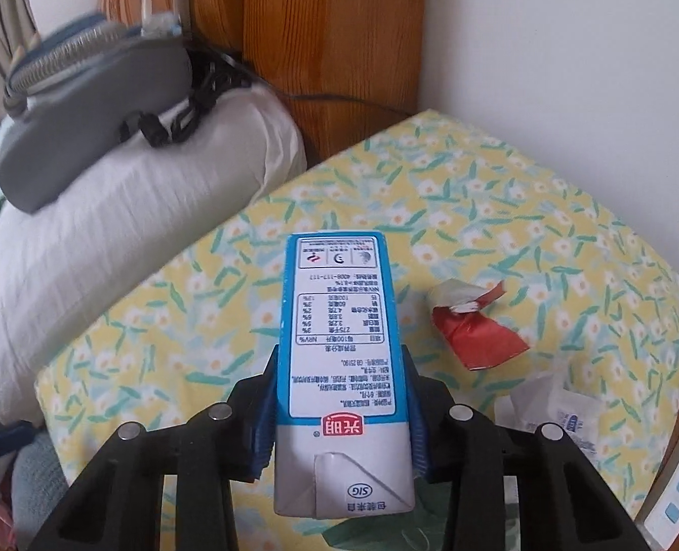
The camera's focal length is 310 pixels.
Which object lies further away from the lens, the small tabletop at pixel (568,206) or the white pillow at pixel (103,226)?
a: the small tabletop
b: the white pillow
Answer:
a
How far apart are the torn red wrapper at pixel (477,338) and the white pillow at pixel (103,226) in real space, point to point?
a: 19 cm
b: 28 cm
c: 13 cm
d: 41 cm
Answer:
b
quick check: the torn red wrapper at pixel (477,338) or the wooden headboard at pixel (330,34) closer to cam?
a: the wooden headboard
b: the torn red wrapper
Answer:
b
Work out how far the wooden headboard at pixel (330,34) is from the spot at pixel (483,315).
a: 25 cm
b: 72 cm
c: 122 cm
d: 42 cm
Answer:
a
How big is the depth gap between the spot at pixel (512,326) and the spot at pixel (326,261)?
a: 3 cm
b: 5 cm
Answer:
b
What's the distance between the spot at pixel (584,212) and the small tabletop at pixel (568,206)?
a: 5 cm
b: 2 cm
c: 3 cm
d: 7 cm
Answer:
b
